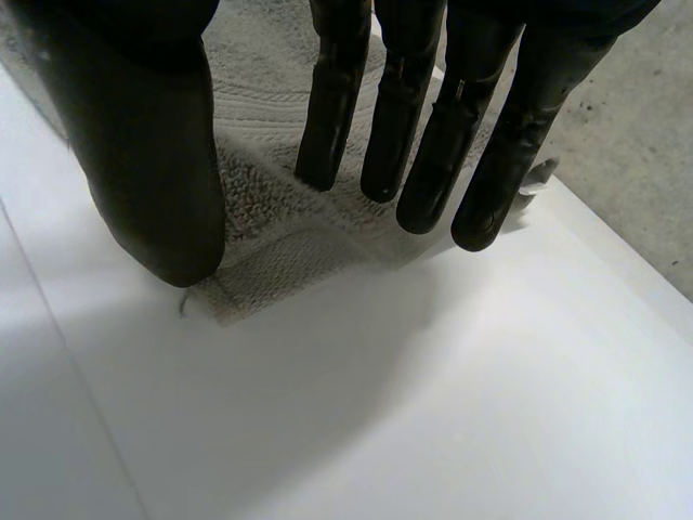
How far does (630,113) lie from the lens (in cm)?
46.1

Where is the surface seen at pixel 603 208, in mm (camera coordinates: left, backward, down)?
(-303, -492, -56)

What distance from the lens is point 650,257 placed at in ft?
1.543

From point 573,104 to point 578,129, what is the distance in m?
0.030

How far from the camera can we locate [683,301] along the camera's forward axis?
1.447ft

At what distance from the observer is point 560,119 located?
0.505m

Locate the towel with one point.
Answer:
(270,216)

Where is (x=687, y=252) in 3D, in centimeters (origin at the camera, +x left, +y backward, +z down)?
(-36.7, -45.0, -0.4)

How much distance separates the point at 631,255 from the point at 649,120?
14.5cm

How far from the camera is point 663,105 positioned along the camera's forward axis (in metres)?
0.443

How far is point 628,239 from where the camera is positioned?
0.481 metres

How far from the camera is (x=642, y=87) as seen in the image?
1.477ft

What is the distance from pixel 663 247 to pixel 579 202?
9.7cm

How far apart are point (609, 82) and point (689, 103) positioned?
3.07 inches

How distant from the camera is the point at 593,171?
492 mm
